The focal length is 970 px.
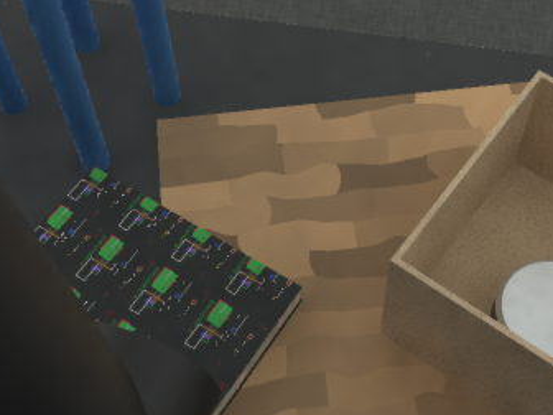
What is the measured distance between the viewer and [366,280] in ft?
2.516

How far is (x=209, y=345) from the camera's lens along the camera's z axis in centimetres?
71.9

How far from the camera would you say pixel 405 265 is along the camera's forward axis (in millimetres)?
638

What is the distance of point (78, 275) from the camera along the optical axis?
0.751m

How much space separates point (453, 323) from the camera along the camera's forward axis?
2.129ft

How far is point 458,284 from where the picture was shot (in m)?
0.759

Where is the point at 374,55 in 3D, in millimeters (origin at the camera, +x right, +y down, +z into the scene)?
(90, -140, 883)

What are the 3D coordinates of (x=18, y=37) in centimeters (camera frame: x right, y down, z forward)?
(-23.5, -15.7, 90.6)

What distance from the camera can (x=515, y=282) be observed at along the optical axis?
2.360 feet

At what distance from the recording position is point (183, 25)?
908mm

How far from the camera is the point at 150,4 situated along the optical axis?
2.454 feet
